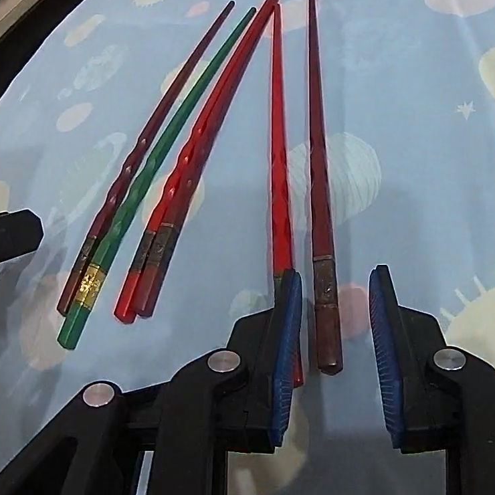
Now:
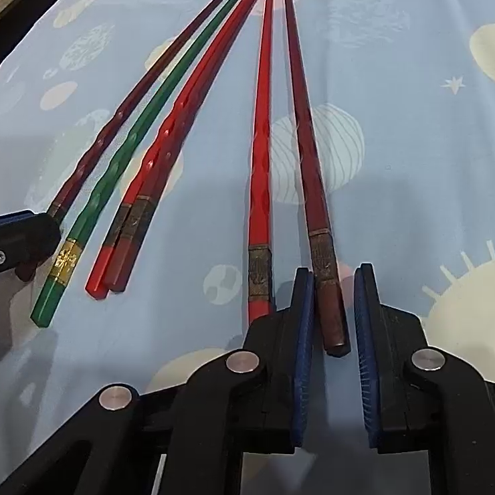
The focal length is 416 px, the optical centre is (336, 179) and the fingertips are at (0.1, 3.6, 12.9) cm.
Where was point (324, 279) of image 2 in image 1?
[324, 303]
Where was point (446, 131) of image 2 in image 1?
[457, 158]
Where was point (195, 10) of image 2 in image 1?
[207, 30]
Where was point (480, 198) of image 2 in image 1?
[490, 224]
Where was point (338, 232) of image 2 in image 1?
[353, 258]
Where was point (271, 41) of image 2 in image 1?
[282, 65]
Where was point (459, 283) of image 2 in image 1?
[472, 306]
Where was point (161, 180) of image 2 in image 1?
[183, 208]
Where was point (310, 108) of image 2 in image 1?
[324, 134]
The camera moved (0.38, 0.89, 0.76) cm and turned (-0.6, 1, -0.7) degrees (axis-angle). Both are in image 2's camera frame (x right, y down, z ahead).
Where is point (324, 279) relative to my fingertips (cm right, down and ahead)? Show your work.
In image 1: (324, 303)
Lens distortion: too large to triangulate
Depth ≈ 12.4 cm
Right of the camera = (x - centre x) * depth / focal length = (324 - 336) * 12.4 / 416 = -0.4 cm
Down from the camera = (y - centre y) * depth / focal length = (279 - 179) * 12.4 / 416 = 3.0 cm
Offset = (right, down, depth) - fingertips = (-0.4, 3.0, 12.4) - (0.1, 3.6, 12.9) = (-0.5, -0.6, -0.5) cm
Would the fingertips close on that exact spot? yes
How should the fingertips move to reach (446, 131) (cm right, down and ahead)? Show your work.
In image 1: (457, 158)
Lens distortion: small
With the camera's turn undone = (457, 158) rotated by (0.6, -1, 0.7) degrees = (450, 155)
Parallax in y = 155 - 131 = 24 px
Pixels from centre = 155 - 179 = -24 px
Depth = (focal length * move down - pixels from centre * move ahead) / parallax = (416 * 0.89 - (-24) * 0.76) / 24 = (370.24 - (-18.24)) / 24 = 388.48 / 24 = 16.2 cm
Right of the camera = (x - centre x) * depth / focal length = (446 - 336) * 16.2 / 416 = 4.3 cm
Down from the camera = (y - centre y) * depth / focal length = (131 - 179) * 16.2 / 416 = -1.9 cm
Offset = (right, down, depth) - fingertips = (4.3, -1.9, 16.2) - (0.1, 3.6, 12.9) = (4.2, -5.5, 3.3) cm
Would the fingertips close on that exact spot? no
